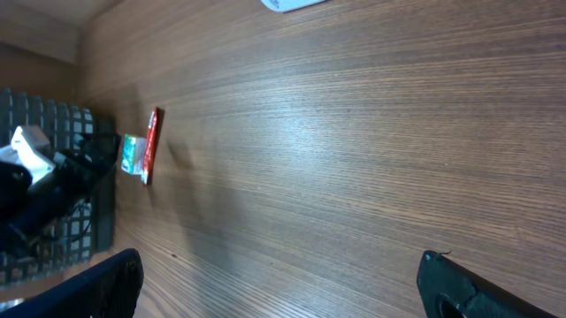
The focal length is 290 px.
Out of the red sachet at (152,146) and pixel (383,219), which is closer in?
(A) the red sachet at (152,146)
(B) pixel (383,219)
(B)
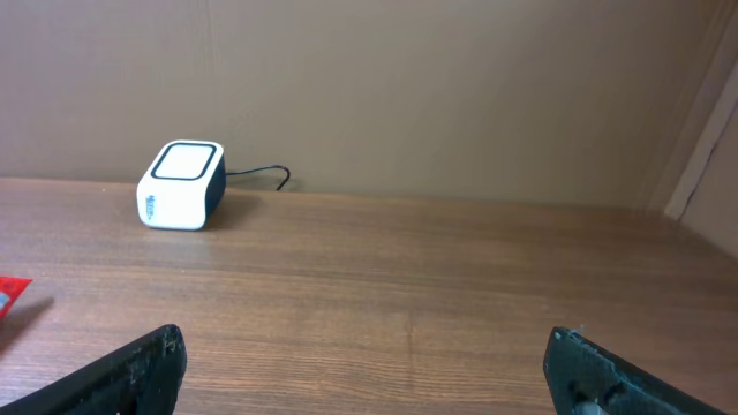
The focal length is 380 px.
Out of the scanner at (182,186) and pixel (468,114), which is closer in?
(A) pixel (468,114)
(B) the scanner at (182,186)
(B)
